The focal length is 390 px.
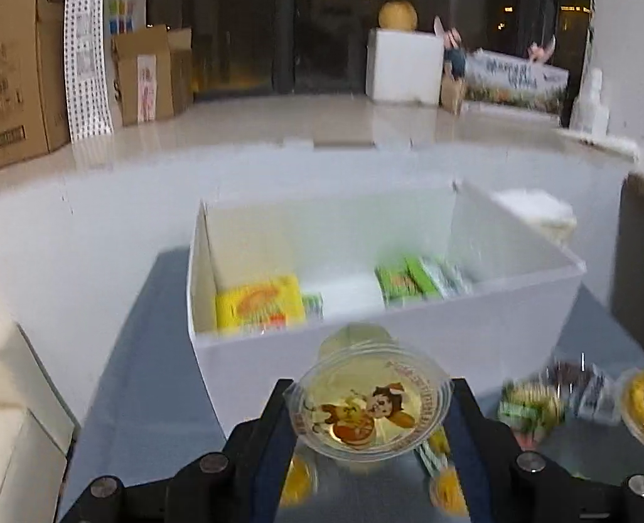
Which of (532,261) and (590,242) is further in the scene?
(590,242)

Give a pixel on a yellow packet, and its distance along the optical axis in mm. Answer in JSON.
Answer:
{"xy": [257, 302], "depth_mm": 371}

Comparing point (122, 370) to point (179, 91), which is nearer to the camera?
point (122, 370)

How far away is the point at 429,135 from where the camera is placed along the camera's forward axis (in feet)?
1.878

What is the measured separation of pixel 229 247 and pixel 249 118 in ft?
1.307

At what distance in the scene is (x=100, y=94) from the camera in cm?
65.9

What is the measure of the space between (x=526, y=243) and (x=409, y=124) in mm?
398

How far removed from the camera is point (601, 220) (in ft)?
2.055

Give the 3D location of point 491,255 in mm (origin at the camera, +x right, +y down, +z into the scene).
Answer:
(176, -8, 378)

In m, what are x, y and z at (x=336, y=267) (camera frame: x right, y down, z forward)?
(0.016, 0.007, 0.436)

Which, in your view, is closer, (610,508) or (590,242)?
(610,508)

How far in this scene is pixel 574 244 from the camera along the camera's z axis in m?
0.651

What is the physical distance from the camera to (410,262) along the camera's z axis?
1.386ft

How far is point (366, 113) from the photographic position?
729 mm

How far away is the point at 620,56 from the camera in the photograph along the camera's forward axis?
59.1 cm

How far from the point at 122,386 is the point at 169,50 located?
0.683 meters

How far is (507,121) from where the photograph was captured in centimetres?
76.0

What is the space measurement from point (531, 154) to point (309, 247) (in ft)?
1.346

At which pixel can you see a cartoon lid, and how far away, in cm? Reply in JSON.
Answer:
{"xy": [370, 406], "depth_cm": 10.1}

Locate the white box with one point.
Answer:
(309, 355)
